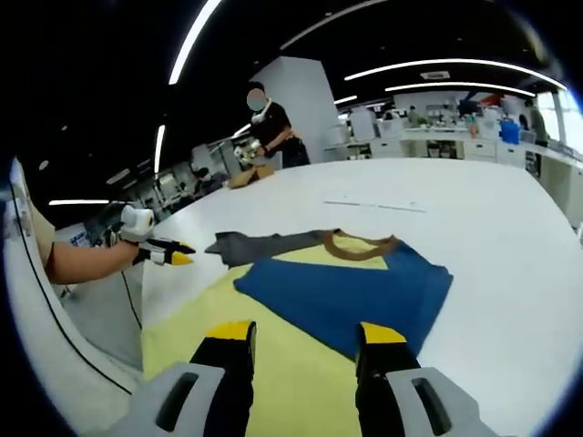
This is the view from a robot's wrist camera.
the spot at pixel (401, 304) further from lens than the blue sleeve at (352, 291)
Answer: no
What is the depth value of the spot at pixel (292, 98)? Answer in a sentence.
Answer: The estimated depth of the spot at pixel (292, 98) from the camera is 2458 millimeters.
Does the spot at pixel (282, 335) lie beyond 90 millimeters of the camera?
Answer: yes
What's the depth to the spot at pixel (361, 214)? Answer in a sentence.
Answer: The photo places the spot at pixel (361, 214) at a depth of 421 millimeters.
